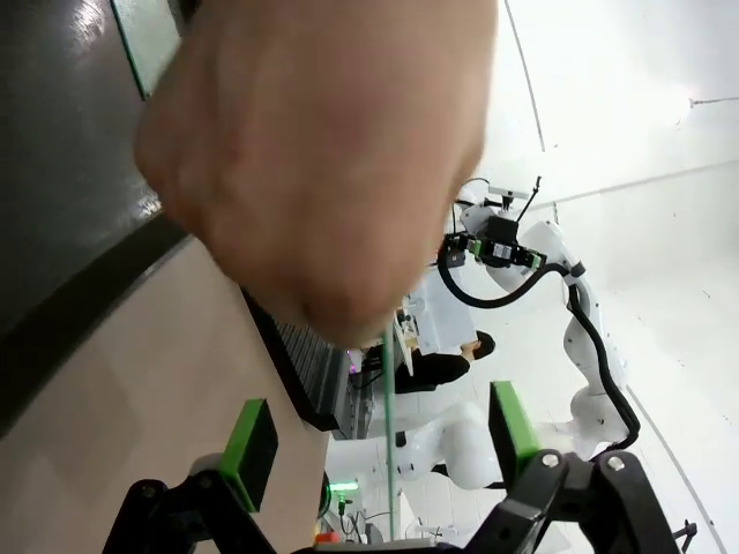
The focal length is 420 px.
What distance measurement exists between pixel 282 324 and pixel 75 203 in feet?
1.046

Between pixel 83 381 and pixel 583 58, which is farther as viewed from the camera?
pixel 583 58

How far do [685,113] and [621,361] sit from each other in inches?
124.11

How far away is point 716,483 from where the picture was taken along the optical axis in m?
2.145

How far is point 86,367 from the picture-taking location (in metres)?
0.214

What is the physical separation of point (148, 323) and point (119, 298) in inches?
1.38

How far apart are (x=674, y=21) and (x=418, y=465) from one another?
5.325 metres

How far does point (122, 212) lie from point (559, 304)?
501.9 centimetres

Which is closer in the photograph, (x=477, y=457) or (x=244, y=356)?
(x=244, y=356)

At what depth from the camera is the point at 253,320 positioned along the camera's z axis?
0.486 metres

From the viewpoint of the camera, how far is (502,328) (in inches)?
186.01

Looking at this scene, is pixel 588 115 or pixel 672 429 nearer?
pixel 672 429

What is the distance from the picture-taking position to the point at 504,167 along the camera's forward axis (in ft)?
13.425

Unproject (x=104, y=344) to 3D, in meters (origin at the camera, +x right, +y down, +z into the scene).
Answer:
(-0.182, 0.032, 0.236)

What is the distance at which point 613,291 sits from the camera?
14.765 ft

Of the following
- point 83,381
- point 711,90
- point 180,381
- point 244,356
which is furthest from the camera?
point 711,90

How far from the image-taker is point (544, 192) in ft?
13.680

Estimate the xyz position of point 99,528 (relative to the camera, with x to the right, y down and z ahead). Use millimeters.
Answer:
(-164, 137, 180)

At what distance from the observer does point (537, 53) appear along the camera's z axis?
3544mm

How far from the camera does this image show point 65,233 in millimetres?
216

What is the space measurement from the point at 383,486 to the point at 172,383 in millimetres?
684

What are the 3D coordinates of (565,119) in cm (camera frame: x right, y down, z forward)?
(197.8, -186.6, 381.6)

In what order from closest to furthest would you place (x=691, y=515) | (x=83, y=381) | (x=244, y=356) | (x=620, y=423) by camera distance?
1. (x=83, y=381)
2. (x=244, y=356)
3. (x=620, y=423)
4. (x=691, y=515)
